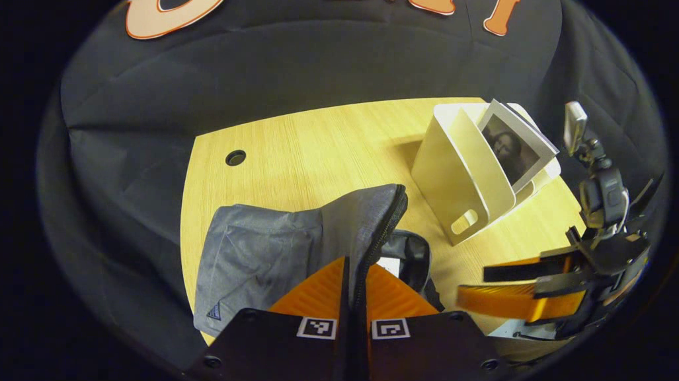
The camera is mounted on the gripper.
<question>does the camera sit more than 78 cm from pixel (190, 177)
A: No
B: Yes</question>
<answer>A</answer>
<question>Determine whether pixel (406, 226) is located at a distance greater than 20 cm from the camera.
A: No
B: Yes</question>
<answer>B</answer>
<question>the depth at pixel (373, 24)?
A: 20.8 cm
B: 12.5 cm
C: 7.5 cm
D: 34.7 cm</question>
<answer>D</answer>
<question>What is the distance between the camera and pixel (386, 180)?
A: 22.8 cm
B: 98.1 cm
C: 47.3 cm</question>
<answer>C</answer>
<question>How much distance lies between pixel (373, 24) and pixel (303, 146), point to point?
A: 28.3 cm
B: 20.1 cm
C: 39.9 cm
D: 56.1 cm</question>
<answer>C</answer>
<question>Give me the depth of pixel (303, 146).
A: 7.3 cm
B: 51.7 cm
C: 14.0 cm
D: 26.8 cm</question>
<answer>B</answer>
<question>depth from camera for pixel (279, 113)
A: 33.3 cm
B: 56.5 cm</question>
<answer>B</answer>
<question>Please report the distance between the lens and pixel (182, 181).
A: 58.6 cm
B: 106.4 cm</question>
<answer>A</answer>
